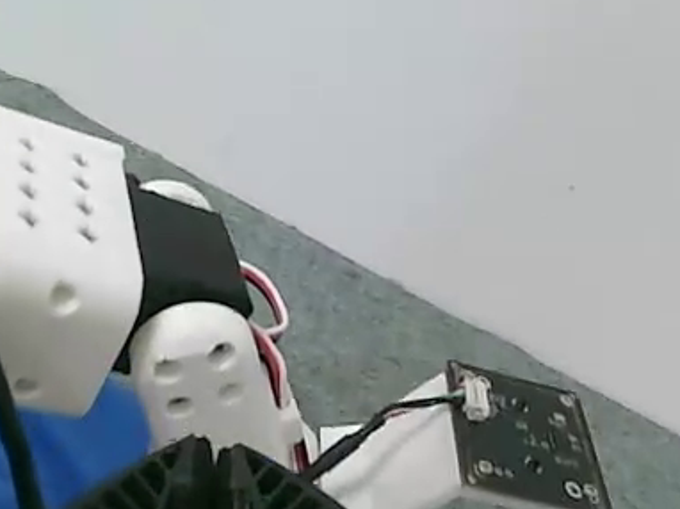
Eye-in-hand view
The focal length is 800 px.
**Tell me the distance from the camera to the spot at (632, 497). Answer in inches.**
21.2

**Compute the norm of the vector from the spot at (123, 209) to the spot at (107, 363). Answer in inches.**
1.2

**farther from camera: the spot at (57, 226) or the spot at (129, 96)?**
spot at (129, 96)

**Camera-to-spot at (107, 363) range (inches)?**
5.8

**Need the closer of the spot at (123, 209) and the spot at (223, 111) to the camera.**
spot at (123, 209)

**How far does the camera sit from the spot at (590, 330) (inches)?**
24.5

